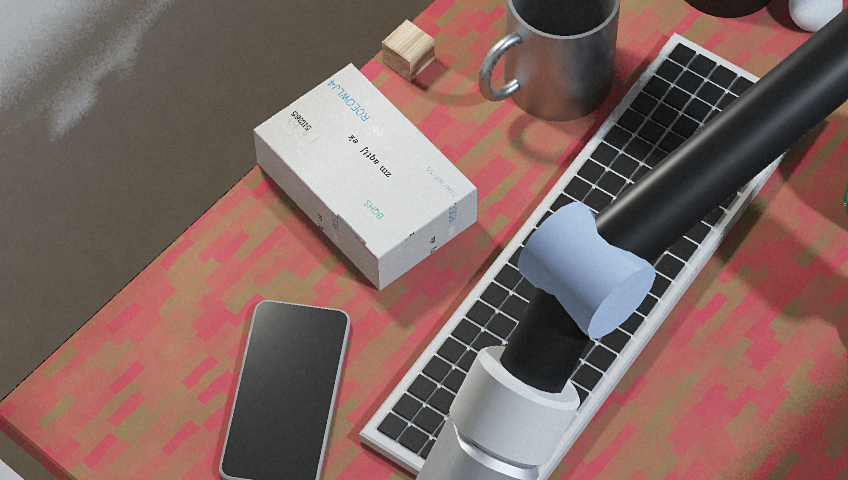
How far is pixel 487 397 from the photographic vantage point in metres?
1.418

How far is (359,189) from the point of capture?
1888 mm

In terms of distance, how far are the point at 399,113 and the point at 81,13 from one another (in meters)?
0.470

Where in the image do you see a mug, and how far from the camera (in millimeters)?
[555, 61], 1907 millimeters

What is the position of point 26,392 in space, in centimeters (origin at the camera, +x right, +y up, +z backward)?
(-29.3, -11.3, -185.6)

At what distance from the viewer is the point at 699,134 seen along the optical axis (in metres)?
1.415

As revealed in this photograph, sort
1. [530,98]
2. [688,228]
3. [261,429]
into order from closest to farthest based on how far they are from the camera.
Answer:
[688,228] < [261,429] < [530,98]

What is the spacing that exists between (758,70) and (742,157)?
60.8 cm

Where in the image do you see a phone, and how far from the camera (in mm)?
(285, 393), 1844 mm

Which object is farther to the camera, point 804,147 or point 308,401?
point 804,147

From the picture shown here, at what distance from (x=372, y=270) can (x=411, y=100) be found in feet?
0.564

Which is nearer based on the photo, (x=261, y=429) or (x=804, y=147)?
(x=261, y=429)

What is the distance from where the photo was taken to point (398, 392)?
1837mm

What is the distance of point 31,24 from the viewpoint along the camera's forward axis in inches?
87.41

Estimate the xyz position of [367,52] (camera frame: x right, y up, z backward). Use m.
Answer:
(-0.063, 0.209, -2.803)

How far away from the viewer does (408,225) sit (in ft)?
6.138

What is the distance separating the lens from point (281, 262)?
1.912m

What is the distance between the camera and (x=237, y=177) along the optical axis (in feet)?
8.955

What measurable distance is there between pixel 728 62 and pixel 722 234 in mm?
159
